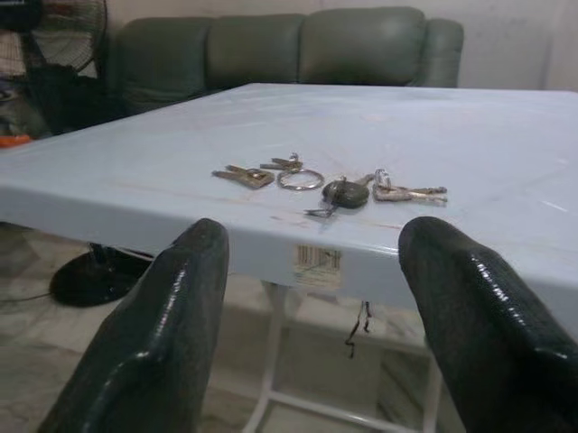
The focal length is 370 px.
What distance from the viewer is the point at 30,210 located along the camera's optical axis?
30.9 cm

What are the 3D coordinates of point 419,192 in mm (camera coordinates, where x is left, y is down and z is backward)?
(-104, -14, -293)

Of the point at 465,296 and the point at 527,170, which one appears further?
the point at 527,170

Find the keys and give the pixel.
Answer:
[330,185]

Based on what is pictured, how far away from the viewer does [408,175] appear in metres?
0.33

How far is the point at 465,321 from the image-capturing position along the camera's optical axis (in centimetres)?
6.9

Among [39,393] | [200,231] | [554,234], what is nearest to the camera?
[200,231]

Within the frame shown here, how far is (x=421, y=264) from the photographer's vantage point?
9.2 centimetres

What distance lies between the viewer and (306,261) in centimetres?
23.8

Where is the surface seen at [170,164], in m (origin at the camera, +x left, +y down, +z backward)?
(0.117, -0.045, -0.367)

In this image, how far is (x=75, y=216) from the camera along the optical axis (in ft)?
0.97

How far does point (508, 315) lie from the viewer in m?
0.06

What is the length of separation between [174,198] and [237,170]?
72 millimetres

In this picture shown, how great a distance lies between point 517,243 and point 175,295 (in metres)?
0.23

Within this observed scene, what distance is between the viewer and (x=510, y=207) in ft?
0.90

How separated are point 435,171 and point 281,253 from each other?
0.18 metres

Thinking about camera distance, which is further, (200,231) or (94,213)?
(94,213)

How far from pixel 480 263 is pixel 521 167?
341mm
